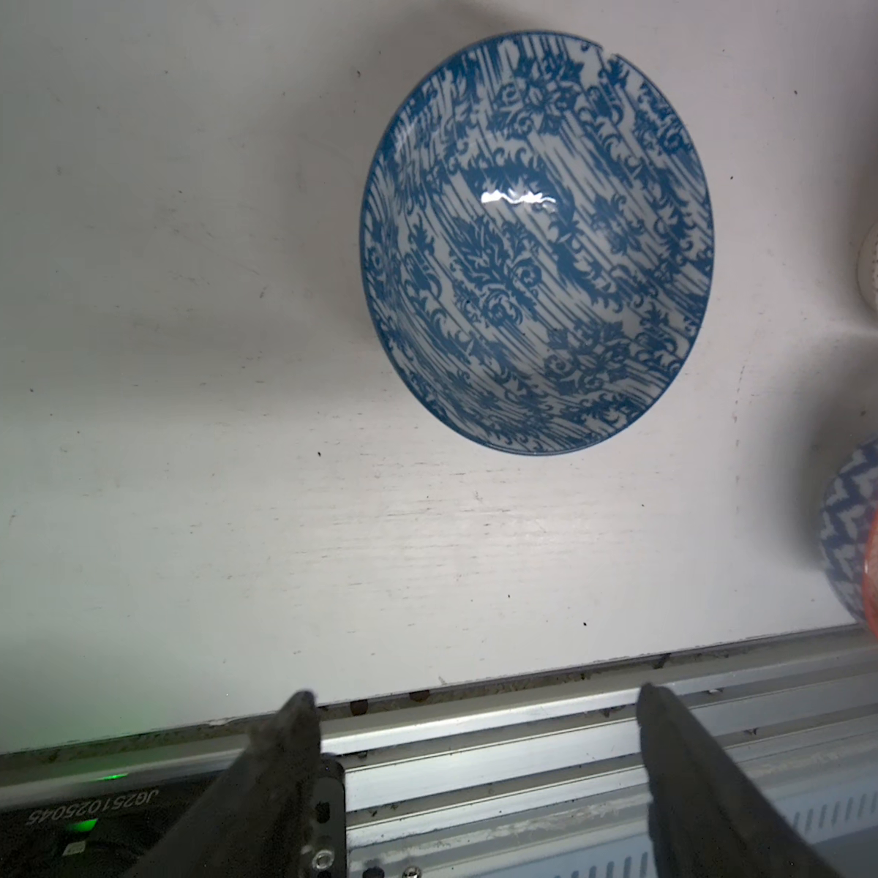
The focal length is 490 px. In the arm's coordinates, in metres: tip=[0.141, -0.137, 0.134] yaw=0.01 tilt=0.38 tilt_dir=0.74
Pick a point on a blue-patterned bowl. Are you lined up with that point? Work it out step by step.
Blue-patterned bowl: at (853, 498)
Going straight down, the gripper lands at: (402, 494)
Error right in the image ≈ 0.198 m
Error up in the image ≈ -0.006 m
Image right, in the arm's axes = (cos(yaw), sin(yaw)) = (cos(0.01), sin(0.01)) = (1.000, 0.010)
Image up, in the arm's axes = (-sin(yaw), cos(yaw)) = (-0.010, 1.000)
Move = error right · image right + error up · image up = 0.198 · (1.000, 0.010) + (-0.006) · (-0.010, 1.000) = (0.198, -0.004) m
Goal = tip + move = (0.141, -0.137) + (0.198, -0.004) = (0.339, -0.141) m
Distance to move = √(0.198² + (-0.004)²) = 0.198 m
Lined up (within 0.02 m)? 0.198 ≥ 0.02, so no
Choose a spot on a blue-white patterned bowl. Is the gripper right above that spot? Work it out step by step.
Blue-white patterned bowl: at (535, 235)
Going straight down, the gripper lands at: (402, 494)
Error right in the image ≈ 0.056 m
Error up in the image ≈ 0.099 m
Image right, in the arm's axes = (cos(yaw), sin(yaw)) = (cos(0.01), sin(0.01)) = (1.000, 0.010)
Image up, in the arm's axes = (-sin(yaw), cos(yaw)) = (-0.010, 1.000)
Move = error right · image right + error up · image up = 0.056 · (1.000, 0.010) + 0.099 · (-0.010, 1.000) = (0.055, 0.100) m
Goal = tip + move = (0.141, -0.137) + (0.055, 0.100) = (0.196, -0.037) m
Distance to move = √(0.055² + 0.100²) = 0.114 m
Lined up (within 0.02 m)? 0.114 ≥ 0.02, so no
